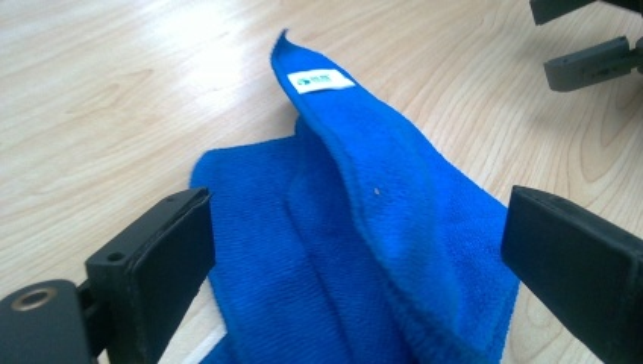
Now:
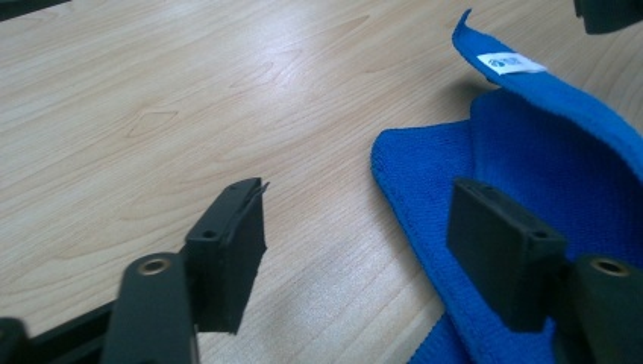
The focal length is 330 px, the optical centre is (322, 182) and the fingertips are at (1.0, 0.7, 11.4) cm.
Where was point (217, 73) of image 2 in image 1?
[55, 98]
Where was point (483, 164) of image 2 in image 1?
[299, 178]
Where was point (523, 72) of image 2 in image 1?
[328, 89]
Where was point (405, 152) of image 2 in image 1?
[225, 172]
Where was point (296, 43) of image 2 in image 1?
[148, 63]
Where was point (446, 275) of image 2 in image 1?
[235, 292]
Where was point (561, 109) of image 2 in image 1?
[326, 130]
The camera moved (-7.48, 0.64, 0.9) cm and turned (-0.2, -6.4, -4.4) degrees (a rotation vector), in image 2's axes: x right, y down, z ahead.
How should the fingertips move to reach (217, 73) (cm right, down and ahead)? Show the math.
In image 1: (55, 98)
Lens distortion: small
Without the rotation = (55, 98) rotated by (0.2, 6.4, 4.4) degrees = (117, 86)
Parallax in x = 117 - 217 = -100 px
Pixels from centre = 117 - 322 = -205 px
Depth = (focal length × move right - pixels from centre × move ahead) / parallax = (330 × (-7.48) - (-205) × 0.9) / (-100) = (-2468.4 - (-184.5)) / (-100) = -2283.9 / (-100) = 22.8 cm
Right of the camera = (x - centre x) × depth / focal length = (217 - 322) × 22.8 / 330 = -7.3 cm
Down from the camera = (y - centre y) × depth / focal length = (73 - 182) × 22.8 / 330 = -7.5 cm
Offset = (right, down, depth) - fingertips = (-7.3, -7.5, 22.8) - (1.0, 0.7, 11.4) = (-8.3, -8.2, 11.4) cm
If I closed now, would that point be between the fingertips? no
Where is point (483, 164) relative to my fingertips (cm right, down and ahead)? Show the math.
In image 1: (299, 178)
Lens distortion: small
Without the rotation = (299, 178) rotated by (0.2, 6.4, 4.4) degrees = (336, 177)
Parallax in x = 336 - 483 = -147 px
Pixels from centre = 336 - 322 = 14 px
Depth = (focal length × move right - pixels from centre × move ahead) / parallax = (330 × (-7.48) - 14 × 0.9) / (-147) = (-2468.4 - 12.6) / (-147) = -2481 / (-147) = 16.9 cm
Right of the camera = (x - centre x) × depth / focal length = (483 - 322) × 16.9 / 330 = 8.2 cm
Down from the camera = (y - centre y) × depth / focal length = (164 - 182) × 16.9 / 330 = -0.9 cm
Offset = (right, down, depth) - fingertips = (8.2, -0.9, 16.9) - (1.0, 0.7, 11.4) = (7.2, -1.6, 5.5) cm
If I closed now, would that point be between the fingertips? no
